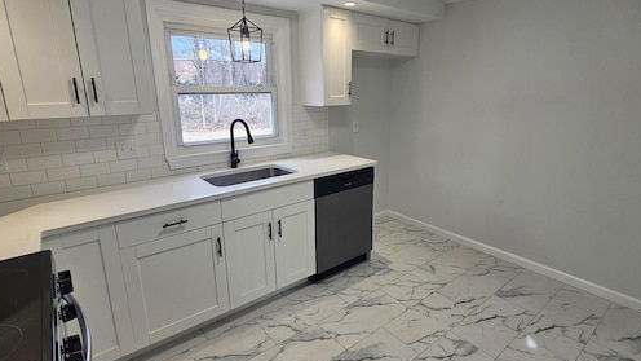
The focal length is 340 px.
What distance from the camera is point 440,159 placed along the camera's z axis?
3.42 metres

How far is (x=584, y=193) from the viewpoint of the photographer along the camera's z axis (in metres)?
2.43

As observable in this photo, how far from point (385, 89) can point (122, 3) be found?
8.54 ft

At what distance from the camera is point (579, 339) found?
2.06m

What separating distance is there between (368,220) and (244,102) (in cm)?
145

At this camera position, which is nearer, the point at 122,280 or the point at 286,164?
the point at 122,280

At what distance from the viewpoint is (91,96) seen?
1884mm

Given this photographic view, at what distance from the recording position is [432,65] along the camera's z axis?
10.7ft

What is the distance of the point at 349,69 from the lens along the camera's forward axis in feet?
9.60

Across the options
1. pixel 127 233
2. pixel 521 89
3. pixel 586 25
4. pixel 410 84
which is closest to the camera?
pixel 127 233

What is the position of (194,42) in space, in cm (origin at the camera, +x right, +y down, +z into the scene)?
(-93, -103, 251)

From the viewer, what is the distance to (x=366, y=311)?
7.92ft

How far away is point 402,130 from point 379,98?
437mm

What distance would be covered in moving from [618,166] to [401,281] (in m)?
1.77

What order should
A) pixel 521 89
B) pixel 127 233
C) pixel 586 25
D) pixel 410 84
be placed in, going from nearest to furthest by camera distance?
pixel 127 233
pixel 586 25
pixel 521 89
pixel 410 84

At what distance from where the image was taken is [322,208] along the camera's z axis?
2.59 metres

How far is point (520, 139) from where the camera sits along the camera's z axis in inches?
108

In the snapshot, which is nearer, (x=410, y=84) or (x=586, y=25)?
(x=586, y=25)

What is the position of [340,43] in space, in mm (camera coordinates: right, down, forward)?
(176, -1150, 2763)

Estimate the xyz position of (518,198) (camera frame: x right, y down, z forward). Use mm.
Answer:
(1734, 154, 2837)

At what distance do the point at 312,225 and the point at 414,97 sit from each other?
188 centimetres

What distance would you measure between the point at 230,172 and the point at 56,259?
3.97 ft

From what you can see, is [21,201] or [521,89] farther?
[521,89]
